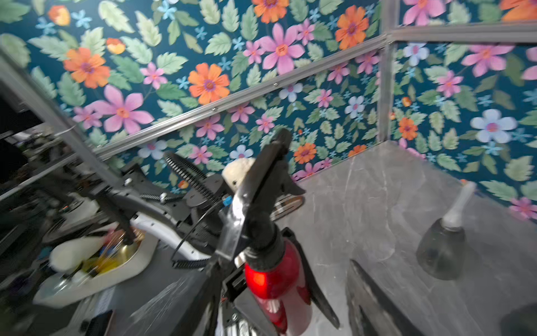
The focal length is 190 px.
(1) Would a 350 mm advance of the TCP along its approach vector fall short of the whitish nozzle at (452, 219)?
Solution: No.
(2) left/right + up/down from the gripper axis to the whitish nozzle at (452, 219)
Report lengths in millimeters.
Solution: right 333; down 164
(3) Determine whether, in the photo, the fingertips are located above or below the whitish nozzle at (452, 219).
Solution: Below.
